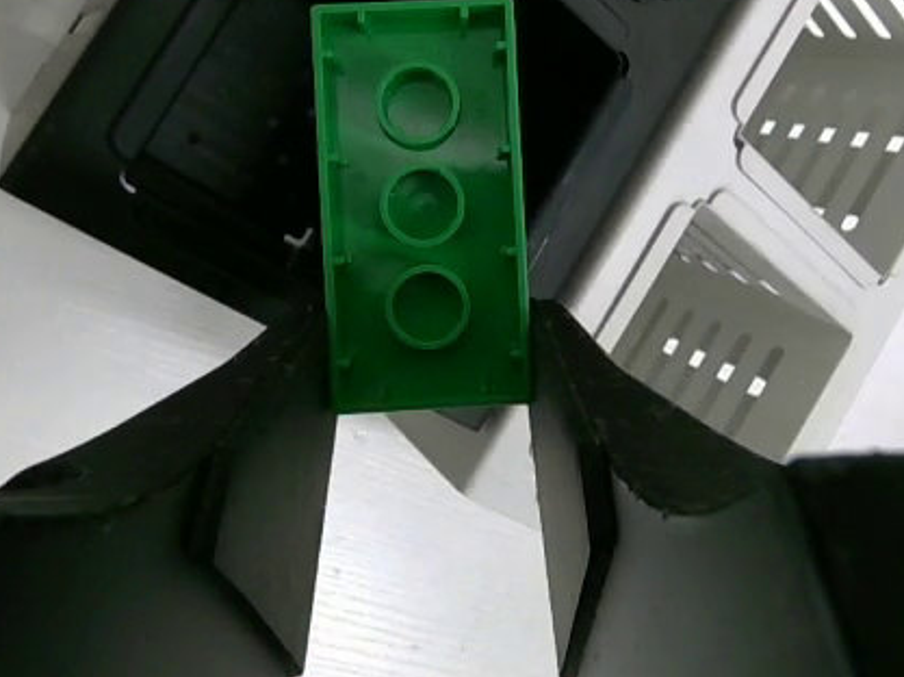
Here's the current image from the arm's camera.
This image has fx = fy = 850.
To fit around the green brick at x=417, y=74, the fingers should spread 32 millimeters.
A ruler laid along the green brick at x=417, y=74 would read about 64 millimeters.
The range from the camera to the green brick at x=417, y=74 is 136 millimeters.
